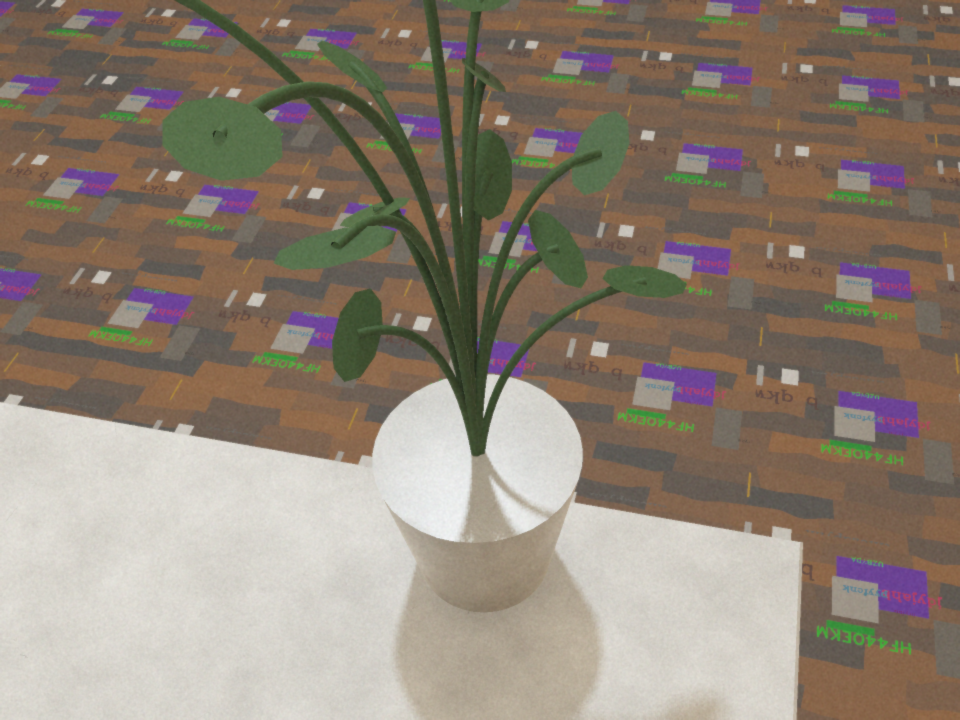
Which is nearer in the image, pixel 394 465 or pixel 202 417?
pixel 394 465

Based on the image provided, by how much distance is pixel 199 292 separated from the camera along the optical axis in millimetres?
2010

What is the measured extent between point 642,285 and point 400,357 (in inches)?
56.93

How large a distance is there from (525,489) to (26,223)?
2004 millimetres

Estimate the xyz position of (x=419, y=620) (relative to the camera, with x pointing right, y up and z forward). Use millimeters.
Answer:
(-32, -139, 541)

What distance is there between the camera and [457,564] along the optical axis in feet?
1.604

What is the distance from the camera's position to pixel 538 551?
49.8cm

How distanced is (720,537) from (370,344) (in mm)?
260

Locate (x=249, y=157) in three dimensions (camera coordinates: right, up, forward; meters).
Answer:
(-0.052, 0.046, 0.230)

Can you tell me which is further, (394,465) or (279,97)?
(394,465)

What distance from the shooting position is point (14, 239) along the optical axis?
84.56 inches

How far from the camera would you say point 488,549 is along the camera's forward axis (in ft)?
1.546

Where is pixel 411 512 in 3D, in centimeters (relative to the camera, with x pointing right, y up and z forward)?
(-3.2, -7.2, 47.6)

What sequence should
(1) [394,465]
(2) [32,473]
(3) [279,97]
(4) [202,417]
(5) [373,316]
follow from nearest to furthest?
(3) [279,97]
(5) [373,316]
(1) [394,465]
(2) [32,473]
(4) [202,417]

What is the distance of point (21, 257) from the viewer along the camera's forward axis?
210.7 centimetres

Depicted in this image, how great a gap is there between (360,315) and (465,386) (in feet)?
0.219

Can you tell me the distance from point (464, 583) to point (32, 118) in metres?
2.333

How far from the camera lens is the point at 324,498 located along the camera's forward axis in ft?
1.960

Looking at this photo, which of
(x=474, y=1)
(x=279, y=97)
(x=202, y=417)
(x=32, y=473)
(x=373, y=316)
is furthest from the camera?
(x=202, y=417)

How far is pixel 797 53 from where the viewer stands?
2.500 meters

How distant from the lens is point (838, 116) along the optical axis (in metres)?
2.313

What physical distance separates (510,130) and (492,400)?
1.944m
